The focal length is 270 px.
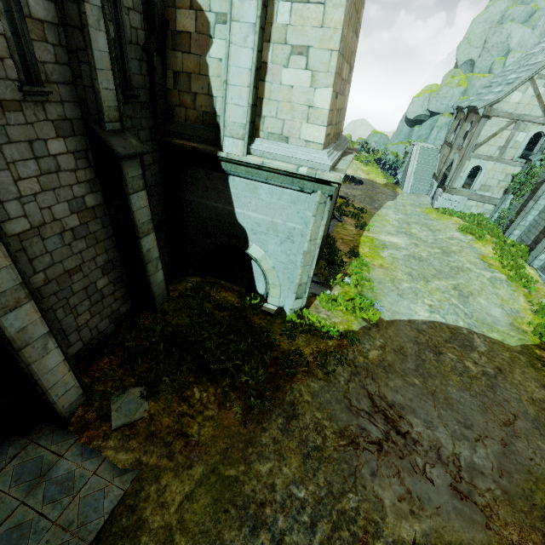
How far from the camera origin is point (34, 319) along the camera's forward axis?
4957 mm

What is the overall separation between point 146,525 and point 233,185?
26.0ft

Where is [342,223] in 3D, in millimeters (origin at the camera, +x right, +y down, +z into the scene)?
(4649, -3240, 18031)

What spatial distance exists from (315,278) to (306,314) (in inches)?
125

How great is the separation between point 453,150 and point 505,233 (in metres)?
9.39

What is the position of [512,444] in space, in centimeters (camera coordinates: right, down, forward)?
(630, 451, 716)

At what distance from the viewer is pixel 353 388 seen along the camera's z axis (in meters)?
7.71

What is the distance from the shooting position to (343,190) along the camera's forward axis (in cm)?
2461

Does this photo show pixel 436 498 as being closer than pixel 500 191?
Yes

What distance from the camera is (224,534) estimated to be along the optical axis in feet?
16.7

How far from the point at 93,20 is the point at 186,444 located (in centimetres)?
858

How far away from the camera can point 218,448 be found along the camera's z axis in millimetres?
6148

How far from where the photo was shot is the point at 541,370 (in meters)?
9.48

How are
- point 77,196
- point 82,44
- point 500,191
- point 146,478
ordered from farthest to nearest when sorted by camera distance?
point 500,191, point 77,196, point 146,478, point 82,44

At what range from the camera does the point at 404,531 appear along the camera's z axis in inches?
212

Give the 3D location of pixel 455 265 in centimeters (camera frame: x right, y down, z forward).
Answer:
(963, -38, 1436)

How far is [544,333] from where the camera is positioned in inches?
429

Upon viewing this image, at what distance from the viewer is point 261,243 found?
28.5 feet

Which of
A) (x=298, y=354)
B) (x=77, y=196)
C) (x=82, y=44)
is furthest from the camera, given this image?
(x=298, y=354)

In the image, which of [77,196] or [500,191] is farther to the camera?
[500,191]

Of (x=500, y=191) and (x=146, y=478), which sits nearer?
(x=146, y=478)

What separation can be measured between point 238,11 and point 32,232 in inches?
246

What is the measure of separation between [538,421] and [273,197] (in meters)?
10.0
